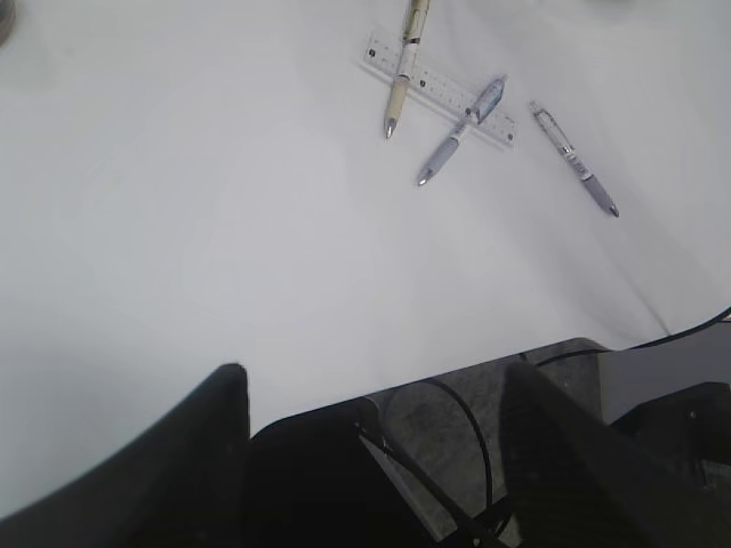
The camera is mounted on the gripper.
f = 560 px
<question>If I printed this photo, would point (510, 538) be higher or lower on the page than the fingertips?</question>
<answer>lower</answer>
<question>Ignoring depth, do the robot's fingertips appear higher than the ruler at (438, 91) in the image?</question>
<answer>no</answer>
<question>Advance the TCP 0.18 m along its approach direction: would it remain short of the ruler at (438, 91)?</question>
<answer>yes</answer>
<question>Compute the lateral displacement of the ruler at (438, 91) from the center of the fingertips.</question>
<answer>0.059 m to the right</answer>
